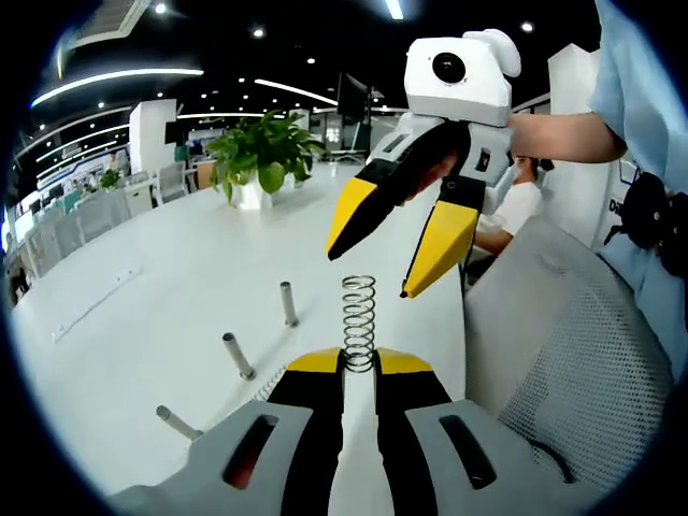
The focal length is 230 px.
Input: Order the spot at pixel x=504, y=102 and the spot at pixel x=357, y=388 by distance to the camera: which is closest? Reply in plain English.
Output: The nearer one is the spot at pixel x=504, y=102.
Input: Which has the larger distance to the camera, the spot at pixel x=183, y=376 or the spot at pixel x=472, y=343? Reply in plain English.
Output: The spot at pixel x=472, y=343 is further.
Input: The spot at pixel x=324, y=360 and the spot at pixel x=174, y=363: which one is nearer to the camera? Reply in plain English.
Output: The spot at pixel x=324, y=360.
